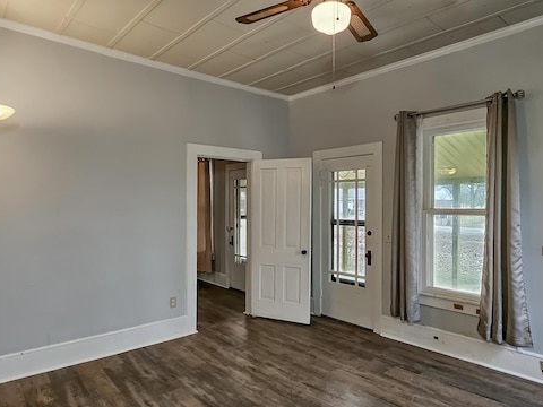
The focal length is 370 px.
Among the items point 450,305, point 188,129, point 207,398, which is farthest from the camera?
point 188,129

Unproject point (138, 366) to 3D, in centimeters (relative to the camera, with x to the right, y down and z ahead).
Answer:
(-123, 153, 352)

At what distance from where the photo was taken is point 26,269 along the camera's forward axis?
11.3 feet

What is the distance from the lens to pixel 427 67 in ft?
12.4

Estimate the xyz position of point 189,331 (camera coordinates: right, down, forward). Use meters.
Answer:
(-0.94, 1.49, 4.35)

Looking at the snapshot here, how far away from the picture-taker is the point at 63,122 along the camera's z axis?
11.9ft

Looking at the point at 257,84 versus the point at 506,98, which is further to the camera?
the point at 257,84

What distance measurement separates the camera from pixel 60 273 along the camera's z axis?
3.58 m

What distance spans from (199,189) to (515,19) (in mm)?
5476

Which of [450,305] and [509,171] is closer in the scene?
[509,171]

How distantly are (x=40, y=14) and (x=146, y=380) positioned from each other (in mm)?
3203

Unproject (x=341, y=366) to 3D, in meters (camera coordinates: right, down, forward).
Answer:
(0.65, 1.53, 3.39)

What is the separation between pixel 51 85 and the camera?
141 inches

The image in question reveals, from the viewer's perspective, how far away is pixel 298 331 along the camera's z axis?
4.36 meters

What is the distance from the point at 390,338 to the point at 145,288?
9.07ft

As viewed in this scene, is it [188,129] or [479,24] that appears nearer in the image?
[479,24]

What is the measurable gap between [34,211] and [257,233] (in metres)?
2.47

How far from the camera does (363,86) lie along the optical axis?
439cm

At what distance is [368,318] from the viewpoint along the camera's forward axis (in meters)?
4.36

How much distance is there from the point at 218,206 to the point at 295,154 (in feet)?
7.52

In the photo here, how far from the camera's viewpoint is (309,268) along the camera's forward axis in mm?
4622

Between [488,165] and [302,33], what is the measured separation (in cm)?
205

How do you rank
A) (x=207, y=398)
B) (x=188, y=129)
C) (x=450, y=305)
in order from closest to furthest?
1. (x=207, y=398)
2. (x=450, y=305)
3. (x=188, y=129)
